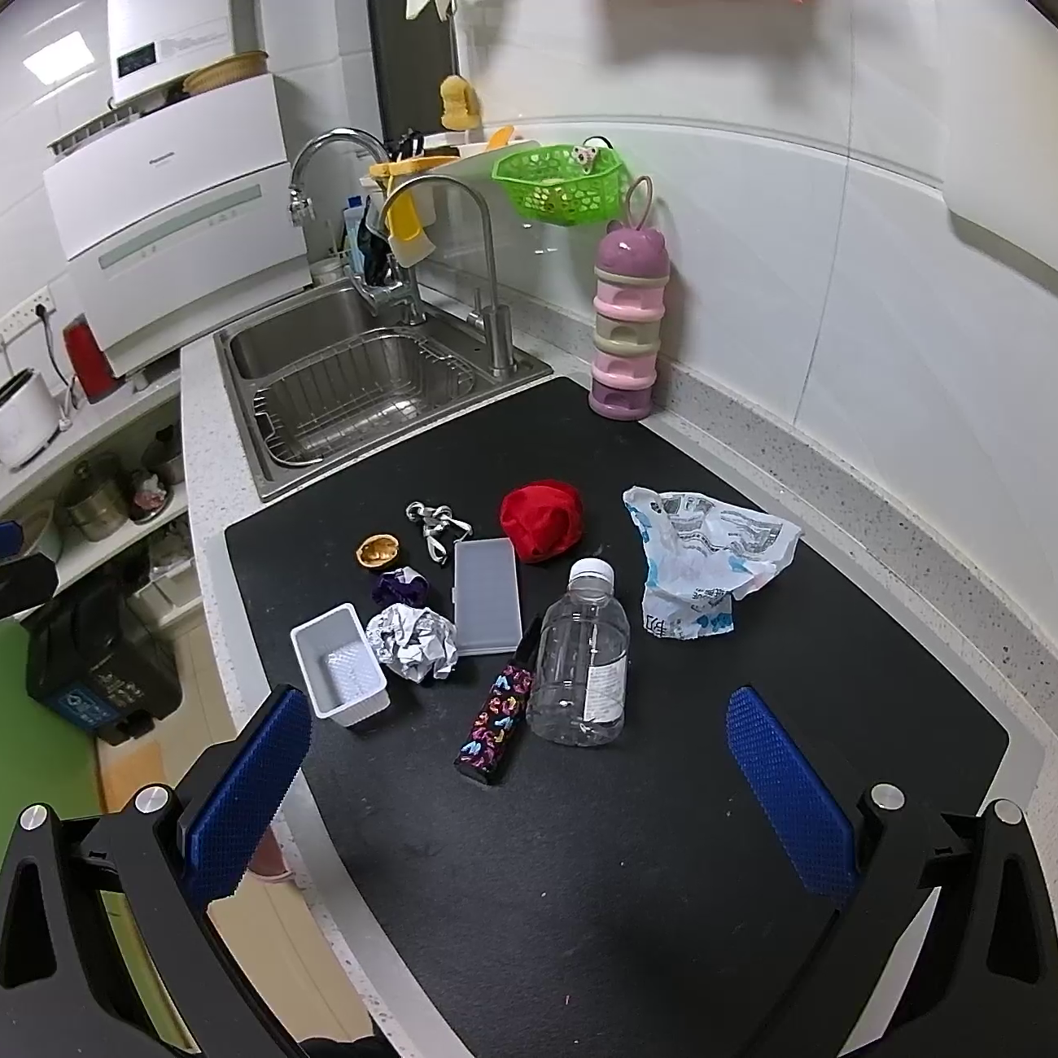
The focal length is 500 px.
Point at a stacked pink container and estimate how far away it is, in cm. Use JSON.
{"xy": [626, 325], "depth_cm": 46.4}
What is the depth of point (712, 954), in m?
0.209
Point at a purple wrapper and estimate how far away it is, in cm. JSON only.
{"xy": [397, 587], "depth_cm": 36.7}
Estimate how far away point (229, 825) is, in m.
0.067
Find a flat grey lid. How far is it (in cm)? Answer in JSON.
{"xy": [487, 595], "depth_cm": 39.0}
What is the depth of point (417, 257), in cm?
56.0
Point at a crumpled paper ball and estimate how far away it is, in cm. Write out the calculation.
Location: (413, 643)
Edges: (370, 620), (455, 662)
Apparent size = sqrt((455 - 370)^2 + (662 - 620)^2) = 95 px
Actual size: about 6.6 cm
Depth = focal length * actual size / apparent size = 500 * 6.6 / 95 = 34.7 cm
